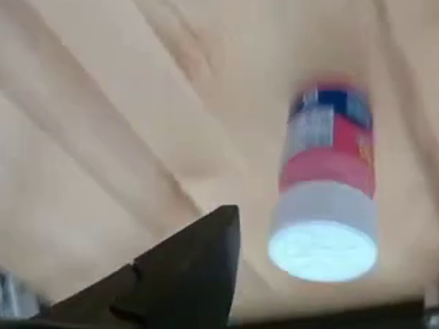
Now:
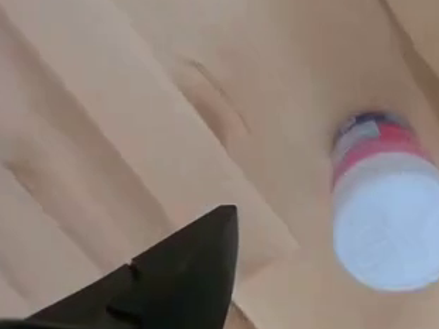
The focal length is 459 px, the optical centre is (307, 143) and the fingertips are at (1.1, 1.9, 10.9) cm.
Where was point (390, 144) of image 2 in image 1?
[338, 162]
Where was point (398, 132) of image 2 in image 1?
[352, 135]
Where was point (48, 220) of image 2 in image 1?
[12, 107]
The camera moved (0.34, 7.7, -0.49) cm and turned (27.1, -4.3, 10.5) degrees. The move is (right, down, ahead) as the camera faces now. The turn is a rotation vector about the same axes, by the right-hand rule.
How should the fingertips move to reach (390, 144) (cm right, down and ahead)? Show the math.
Same point in image 1: (338, 162)
Lens distortion: small
With the camera's turn undone = (338, 162) rotated by (-27.1, 4.3, -10.5) degrees = (406, 391)
Parallax in y = 391 - 144 = 247 px
Pixels from centre = 391 - 143 = 248 px
Depth = (focal length * move down - pixels from centre * move ahead) / parallax = (459 * 7.7 - 248 * (-0.49)) / 247 = (3534.3 - (-121.52)) / 247 = 3655.82 / 247 = 14.8 cm
Right of the camera = (x - centre x) * depth / focal length = (390 - 307) * 14.8 / 459 = 2.7 cm
Down from the camera = (y - centre y) * depth / focal length = (144 - 143) * 14.8 / 459 = 0.0 cm
Offset = (right, down, depth) - fingertips = (2.7, 0.0, 14.8) - (1.1, 1.9, 10.9) = (1.6, -1.9, 3.9) cm
Would closing now pinch that exact spot? no
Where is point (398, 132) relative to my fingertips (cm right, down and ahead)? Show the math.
Same point in image 1: (352, 135)
Lens distortion: small
With the camera's turn undone = (352, 135) rotated by (-27.1, 4.3, -10.5) degrees = (414, 355)
Parallax in y = 355 - 132 = 223 px
Pixels from centre = 355 - 143 = 212 px
Depth = (focal length * move down - pixels from centre * move ahead) / parallax = (459 * 7.7 - 212 * (-0.49)) / 223 = (3534.3 - (-103.88)) / 223 = 3638.18 / 223 = 16.3 cm
Right of the camera = (x - centre x) * depth / focal length = (398 - 307) * 16.3 / 459 = 3.2 cm
Down from the camera = (y - centre y) * depth / focal length = (132 - 143) * 16.3 / 459 = -0.4 cm
Offset = (right, down, depth) - fingertips = (3.2, -0.4, 16.3) - (1.1, 1.9, 10.9) = (2.1, -2.3, 5.4) cm
Would closing now pinch that exact spot? no
